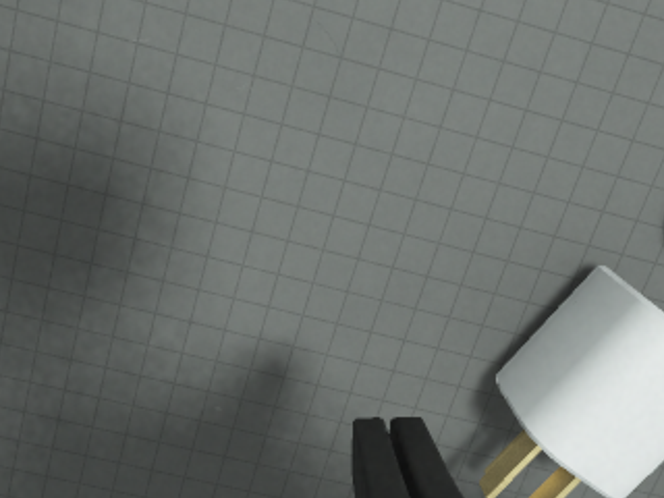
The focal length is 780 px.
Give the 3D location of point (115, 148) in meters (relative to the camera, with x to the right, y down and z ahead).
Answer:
(-0.049, -0.022, 0.172)

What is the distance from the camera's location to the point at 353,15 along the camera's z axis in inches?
6.59

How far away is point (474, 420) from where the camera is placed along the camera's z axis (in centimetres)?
20.1

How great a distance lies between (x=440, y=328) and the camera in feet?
0.631

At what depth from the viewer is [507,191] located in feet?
0.600

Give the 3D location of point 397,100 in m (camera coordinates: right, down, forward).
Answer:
(0.014, -0.033, 0.174)

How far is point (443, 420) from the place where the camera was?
200mm

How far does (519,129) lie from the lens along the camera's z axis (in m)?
0.178

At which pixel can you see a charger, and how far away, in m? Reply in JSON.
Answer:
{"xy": [604, 395], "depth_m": 0.161}

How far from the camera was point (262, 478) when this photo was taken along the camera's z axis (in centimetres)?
20.2

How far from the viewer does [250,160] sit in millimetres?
175
